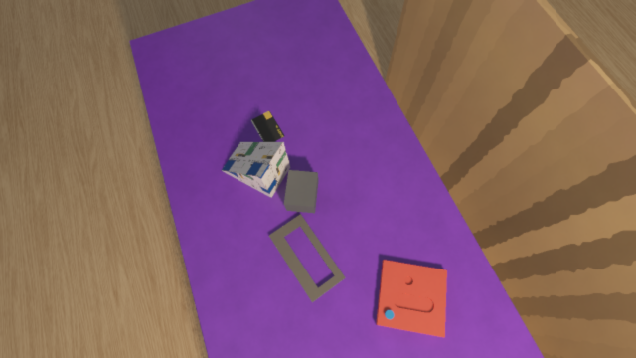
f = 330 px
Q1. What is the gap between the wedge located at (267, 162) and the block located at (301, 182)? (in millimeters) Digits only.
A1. 16

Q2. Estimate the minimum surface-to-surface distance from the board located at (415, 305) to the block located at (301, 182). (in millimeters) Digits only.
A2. 180

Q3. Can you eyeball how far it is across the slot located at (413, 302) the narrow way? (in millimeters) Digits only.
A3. 29

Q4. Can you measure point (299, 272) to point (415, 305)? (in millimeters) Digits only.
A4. 246

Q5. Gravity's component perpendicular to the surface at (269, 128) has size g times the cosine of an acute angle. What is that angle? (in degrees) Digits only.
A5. 0

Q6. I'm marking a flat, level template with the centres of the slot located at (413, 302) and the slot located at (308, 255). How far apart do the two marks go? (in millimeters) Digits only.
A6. 233

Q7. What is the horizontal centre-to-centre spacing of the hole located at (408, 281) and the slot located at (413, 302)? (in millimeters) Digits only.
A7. 42

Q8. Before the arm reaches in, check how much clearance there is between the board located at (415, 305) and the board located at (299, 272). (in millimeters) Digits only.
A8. 73

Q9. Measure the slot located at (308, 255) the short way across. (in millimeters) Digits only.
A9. 43

